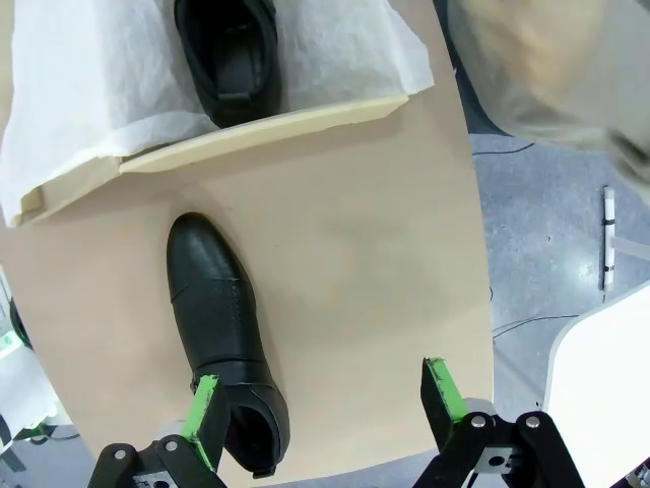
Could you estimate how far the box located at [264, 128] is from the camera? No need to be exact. Around 0.24 m.
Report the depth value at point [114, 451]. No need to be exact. Around 0.08 m.
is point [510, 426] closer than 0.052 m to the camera No.
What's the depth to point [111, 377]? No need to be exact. Around 0.40 m.
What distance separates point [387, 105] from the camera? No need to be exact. Around 0.25 m.
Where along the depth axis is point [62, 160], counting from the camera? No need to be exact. Around 0.23 m.
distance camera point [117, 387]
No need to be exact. Around 0.40 m.
